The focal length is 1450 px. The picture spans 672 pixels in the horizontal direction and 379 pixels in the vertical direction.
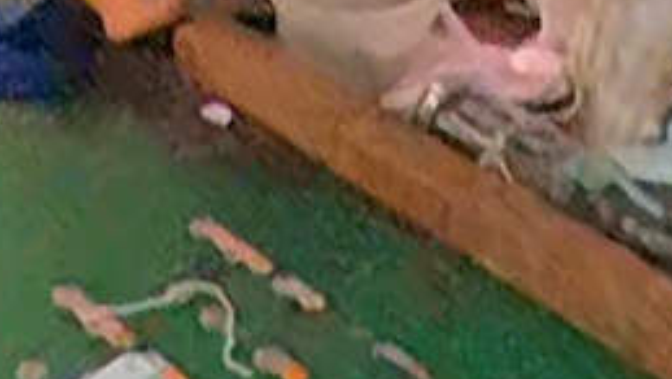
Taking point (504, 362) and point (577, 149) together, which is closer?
point (504, 362)

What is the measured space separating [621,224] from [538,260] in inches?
2.11

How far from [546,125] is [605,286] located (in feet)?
0.420

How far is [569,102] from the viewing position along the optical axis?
0.933 meters

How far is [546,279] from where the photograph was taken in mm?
849

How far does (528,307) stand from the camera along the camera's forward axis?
0.830 meters

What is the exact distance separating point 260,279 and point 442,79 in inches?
8.24

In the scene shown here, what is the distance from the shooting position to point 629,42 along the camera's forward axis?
2.960 ft

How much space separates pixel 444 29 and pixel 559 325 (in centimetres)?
26.4

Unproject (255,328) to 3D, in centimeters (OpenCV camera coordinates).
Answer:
(-4.4, 7.5, 79.1)

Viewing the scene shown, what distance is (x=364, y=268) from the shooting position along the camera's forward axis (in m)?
0.859

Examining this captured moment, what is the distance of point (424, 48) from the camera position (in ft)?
3.258

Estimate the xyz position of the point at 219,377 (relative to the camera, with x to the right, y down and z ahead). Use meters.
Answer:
(-0.061, 0.098, 0.759)

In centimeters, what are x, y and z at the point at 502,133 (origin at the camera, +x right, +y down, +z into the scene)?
(10.3, -3.5, 92.4)

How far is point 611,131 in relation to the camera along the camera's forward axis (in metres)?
0.912

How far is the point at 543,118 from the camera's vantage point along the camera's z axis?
92.9 centimetres

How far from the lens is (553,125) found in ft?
3.034

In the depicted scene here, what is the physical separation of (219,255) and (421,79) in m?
0.207

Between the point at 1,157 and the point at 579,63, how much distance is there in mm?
405

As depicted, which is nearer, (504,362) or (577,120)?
(504,362)
